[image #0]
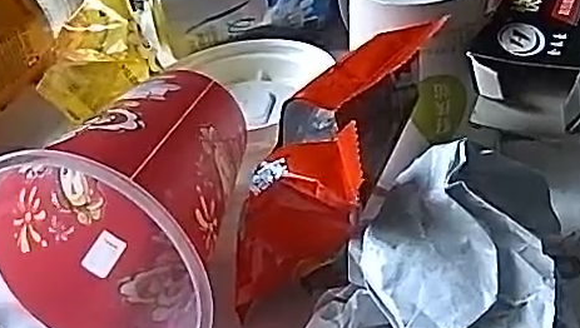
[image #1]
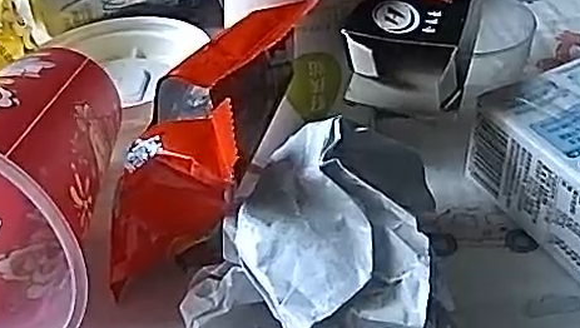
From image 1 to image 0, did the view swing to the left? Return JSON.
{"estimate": "yes"}
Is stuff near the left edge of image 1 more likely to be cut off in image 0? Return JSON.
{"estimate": "no"}
